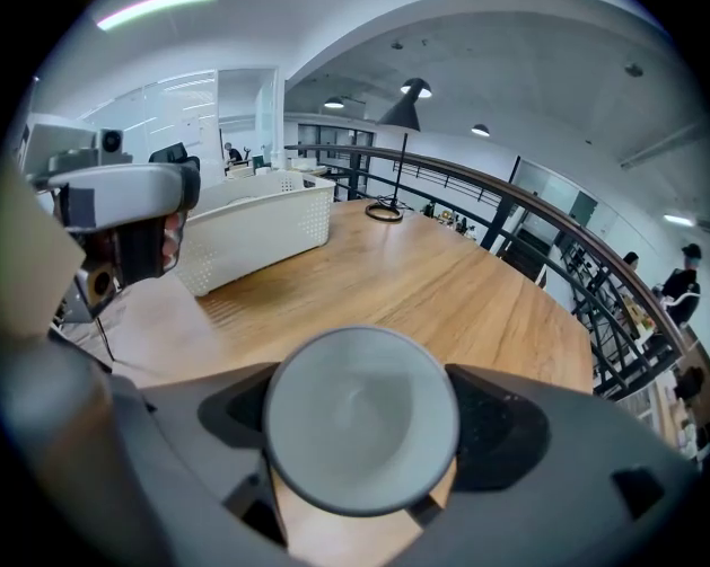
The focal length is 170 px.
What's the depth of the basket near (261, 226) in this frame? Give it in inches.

It's 10.5 in away.

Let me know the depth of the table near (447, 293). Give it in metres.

Approximately 0.316 m.

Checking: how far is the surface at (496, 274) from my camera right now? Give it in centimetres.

That's 38.5 cm.

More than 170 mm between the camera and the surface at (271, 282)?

yes

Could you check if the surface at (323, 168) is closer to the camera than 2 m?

yes

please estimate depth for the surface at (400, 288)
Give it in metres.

About 0.319 m from the camera.

